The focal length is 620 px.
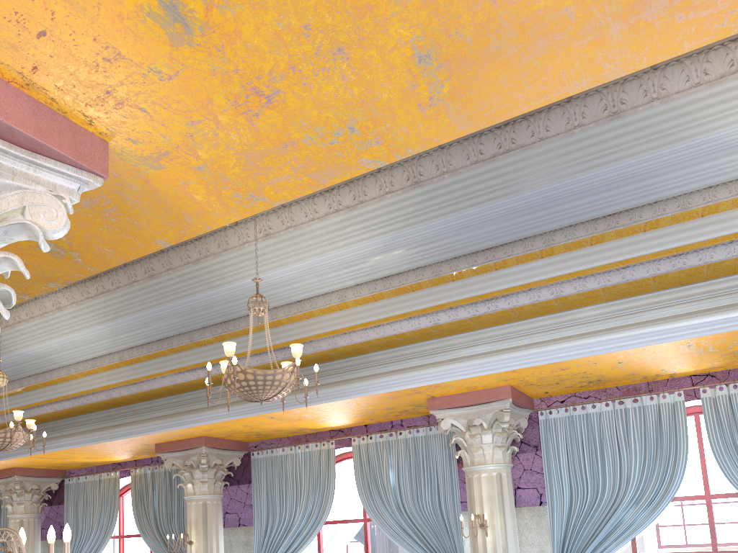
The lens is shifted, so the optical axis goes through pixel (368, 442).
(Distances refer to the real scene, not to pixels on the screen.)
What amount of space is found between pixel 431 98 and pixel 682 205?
12.2 feet

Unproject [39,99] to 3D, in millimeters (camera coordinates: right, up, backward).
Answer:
(-1145, 1190, -2143)

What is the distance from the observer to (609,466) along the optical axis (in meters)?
7.46

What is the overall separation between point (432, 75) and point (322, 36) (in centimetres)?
42

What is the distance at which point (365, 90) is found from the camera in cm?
219

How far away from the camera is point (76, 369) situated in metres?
8.69

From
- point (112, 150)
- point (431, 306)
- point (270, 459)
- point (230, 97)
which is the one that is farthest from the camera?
point (270, 459)

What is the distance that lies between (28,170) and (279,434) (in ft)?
24.8

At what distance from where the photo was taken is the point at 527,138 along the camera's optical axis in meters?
5.05

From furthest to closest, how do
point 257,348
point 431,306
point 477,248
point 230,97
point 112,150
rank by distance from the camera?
point 257,348 → point 431,306 → point 477,248 → point 112,150 → point 230,97

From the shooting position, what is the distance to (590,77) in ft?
7.21

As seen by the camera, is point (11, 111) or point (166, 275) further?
point (166, 275)

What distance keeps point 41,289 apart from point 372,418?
5.50 m

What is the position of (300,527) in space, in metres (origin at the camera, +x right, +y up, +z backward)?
(-1.05, -1.32, -9.53)

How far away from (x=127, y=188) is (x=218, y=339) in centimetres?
490

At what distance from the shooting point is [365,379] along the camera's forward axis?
720 centimetres

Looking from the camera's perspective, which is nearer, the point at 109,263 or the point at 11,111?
the point at 11,111

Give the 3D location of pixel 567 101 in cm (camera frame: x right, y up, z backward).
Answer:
(155, 267, -483)

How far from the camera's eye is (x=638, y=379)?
7287 millimetres

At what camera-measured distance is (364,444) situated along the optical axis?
914cm

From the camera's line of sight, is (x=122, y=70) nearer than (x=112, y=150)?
Yes

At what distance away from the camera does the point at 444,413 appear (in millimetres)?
7588

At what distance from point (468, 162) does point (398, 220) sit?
821 millimetres
